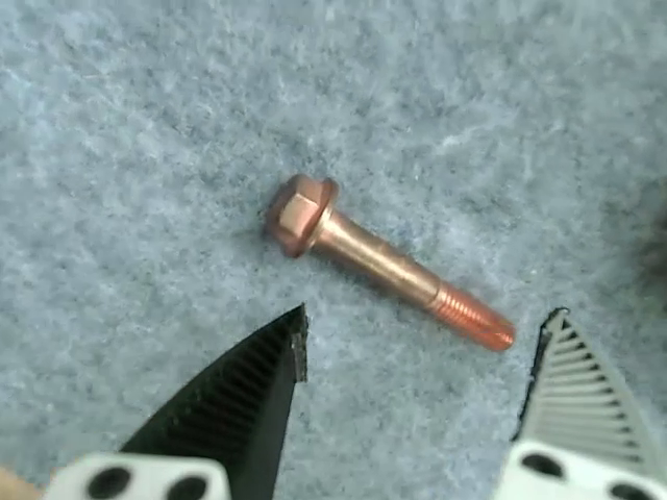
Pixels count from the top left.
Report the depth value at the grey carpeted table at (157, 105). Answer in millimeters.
107 mm
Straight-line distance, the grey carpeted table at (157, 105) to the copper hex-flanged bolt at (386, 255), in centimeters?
6 cm
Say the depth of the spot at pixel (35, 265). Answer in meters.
0.12 m
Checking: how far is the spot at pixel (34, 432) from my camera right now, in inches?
5 in
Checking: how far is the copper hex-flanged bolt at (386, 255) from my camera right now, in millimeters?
118 mm
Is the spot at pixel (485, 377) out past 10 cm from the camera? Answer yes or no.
Yes
